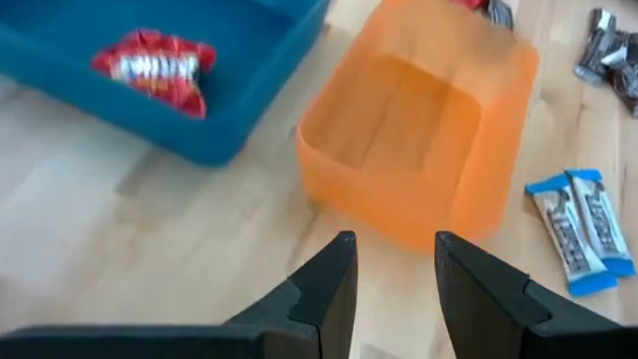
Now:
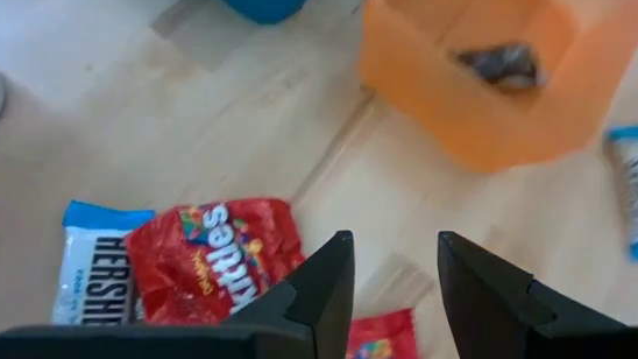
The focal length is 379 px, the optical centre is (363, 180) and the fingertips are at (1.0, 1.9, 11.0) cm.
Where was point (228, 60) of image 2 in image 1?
[191, 204]
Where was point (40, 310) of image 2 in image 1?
out of view
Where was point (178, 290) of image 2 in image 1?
out of view
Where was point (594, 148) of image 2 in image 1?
[518, 204]
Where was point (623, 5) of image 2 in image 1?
[509, 86]
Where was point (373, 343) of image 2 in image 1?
out of view
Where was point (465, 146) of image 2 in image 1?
[407, 234]
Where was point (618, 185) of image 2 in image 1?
[547, 232]
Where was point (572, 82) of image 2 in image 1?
[483, 159]
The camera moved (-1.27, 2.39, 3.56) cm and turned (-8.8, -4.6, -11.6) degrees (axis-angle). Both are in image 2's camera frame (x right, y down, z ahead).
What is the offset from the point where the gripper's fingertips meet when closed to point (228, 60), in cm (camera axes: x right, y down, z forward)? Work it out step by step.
Match in image 1: (191, 204)
Lens distortion: small
Without the rotation = (191, 204) rotated by (8.8, 4.6, 11.6) degrees = (230, 115)
Disparity in y = 115 − 60 = 55 px
Pixels from centre = 115 − 180 = -65 px
Depth = (focal length × move down − pixels from centre × move ahead) ÷ disparity = (379 × 2.39 − (-65) × 3.56) ÷ 55 = (905.81 − (-231.4)) ÷ 55 = 1137.21 ÷ 55 = 20.7 cm
Right of the camera = (x − centre x) × depth ÷ focal length = (228 − 363) × 20.7 ÷ 379 = -7.4 cm
Down from the camera = (y − centre y) × depth ÷ focal length = (60 − 180) × 20.7 ÷ 379 = -6.6 cm
Offset = (right, down, depth) − fingertips = (-7.4, -6.6, 20.7) − (1.0, 1.9, 11.0) = (-8.4, -8.5, 9.7) cm
Between the fingers? no
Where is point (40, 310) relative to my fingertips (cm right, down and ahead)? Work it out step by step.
Match in image 1: out of view, so can't triangulate
Depth ≈ 15.6 cm
Right of the camera ≈ -13.5 cm
Down from the camera ≈ 5.4 cm
Offset = (right, down, depth) − fingertips = (-13.5, 5.4, 15.6) − (1.0, 1.9, 11.0) = (-14.5, 3.5, 4.6) cm
Between the fingers? no
